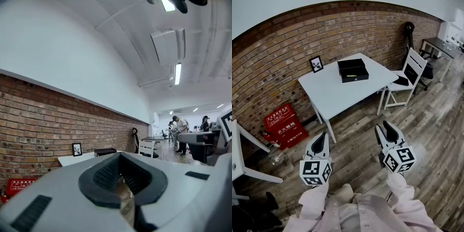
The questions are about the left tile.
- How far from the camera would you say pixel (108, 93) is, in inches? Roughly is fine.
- It's 46 in away.
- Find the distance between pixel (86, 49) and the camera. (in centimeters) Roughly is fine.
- 84 cm from the camera.
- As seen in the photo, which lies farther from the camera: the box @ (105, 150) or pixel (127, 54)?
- Pixel (127, 54) is the farther one.
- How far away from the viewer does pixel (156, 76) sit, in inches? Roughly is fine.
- The camera is 99 in from pixel (156, 76).
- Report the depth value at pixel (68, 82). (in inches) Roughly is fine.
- Pixel (68, 82) sits about 26 in away.
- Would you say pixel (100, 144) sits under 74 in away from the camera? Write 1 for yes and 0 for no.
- 1
